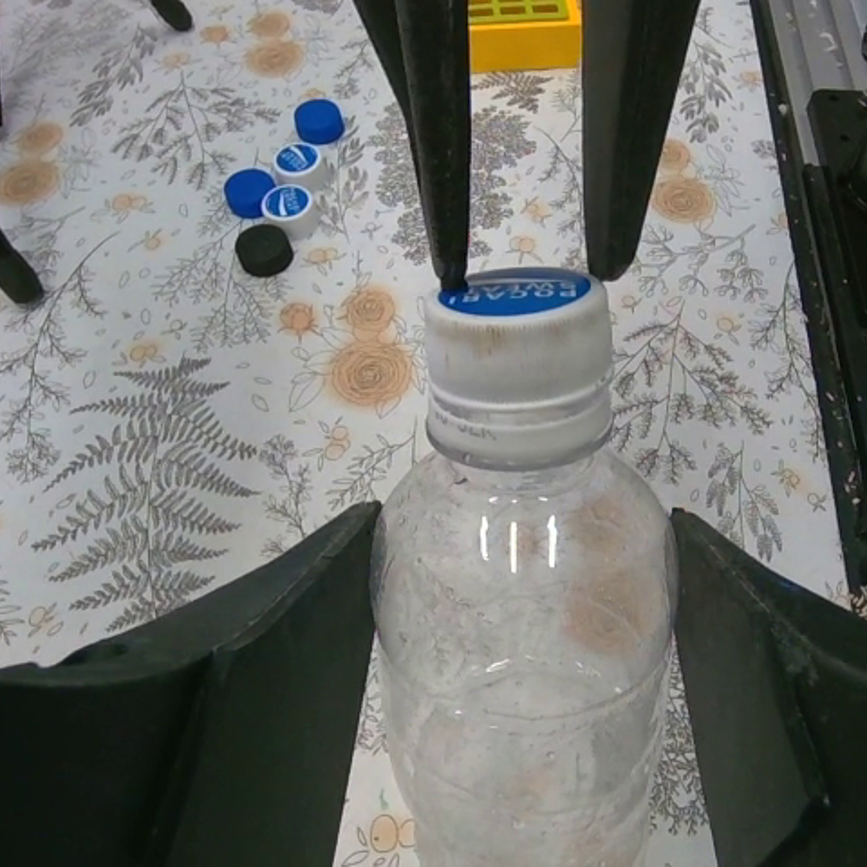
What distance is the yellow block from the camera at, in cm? 47.8
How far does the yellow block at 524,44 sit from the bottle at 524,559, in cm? 46.3
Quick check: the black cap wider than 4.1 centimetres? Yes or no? No
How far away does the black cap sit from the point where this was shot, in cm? 39.3
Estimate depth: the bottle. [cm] 11.6
